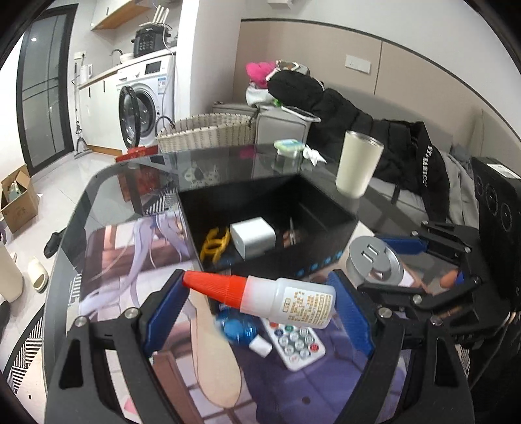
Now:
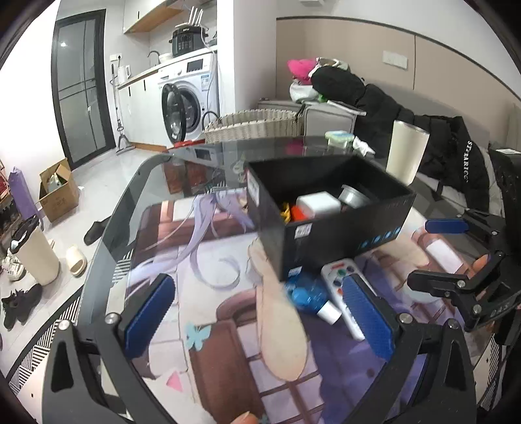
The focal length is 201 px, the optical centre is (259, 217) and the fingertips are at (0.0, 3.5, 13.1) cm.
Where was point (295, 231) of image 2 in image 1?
[215, 272]
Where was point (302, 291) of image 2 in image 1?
[233, 325]
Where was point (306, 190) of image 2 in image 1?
[242, 215]
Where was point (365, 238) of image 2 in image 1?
[301, 267]
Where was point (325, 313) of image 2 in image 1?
[256, 346]
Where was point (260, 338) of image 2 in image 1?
[197, 368]
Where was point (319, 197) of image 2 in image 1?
[252, 225]
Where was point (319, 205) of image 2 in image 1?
[250, 237]
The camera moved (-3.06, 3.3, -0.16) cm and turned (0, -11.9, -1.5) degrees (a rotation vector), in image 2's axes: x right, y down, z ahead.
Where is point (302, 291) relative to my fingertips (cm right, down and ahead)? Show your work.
Same point in image 1: (233, 325)
Lens distortion: too large to triangulate
Estimated depth ~ 16.3 cm
Right of the camera ~ 3.8 cm
Down from the camera ~ 6.5 cm
Offset = (right, down, depth) - fingertips = (3.8, 6.5, 16.3) - (0.0, 3.5, 13.1) = (3.8, 3.0, 3.2) cm
Would the fingertips close on that exact spot? no
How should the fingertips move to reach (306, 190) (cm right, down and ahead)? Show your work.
Same point in image 1: (242, 215)
Lens distortion: small
Corrected for the turn = (242, 215) rotated by (0, 11.9, 1.5) degrees = (284, 215)
Shift in y = 215 - 190 = 25 px
Pixels from centre = 215 - 217 = -2 px
Depth = (focal length * move down - pixels from centre * move ahead) / shift = (201 * 3.3 - (-2) * (-0.16)) / 25 = (663.3 - 0.32) / 25 = 662.98 / 25 = 26.5 cm
Right of the camera ~ 6.4 cm
Down from the camera ~ -3.6 cm
Offset = (right, down, depth) - fingertips = (6.4, -3.6, 26.5) - (0.0, 3.5, 13.1) = (6.4, -7.1, 13.4) cm
Would the fingertips close on that exact spot? no
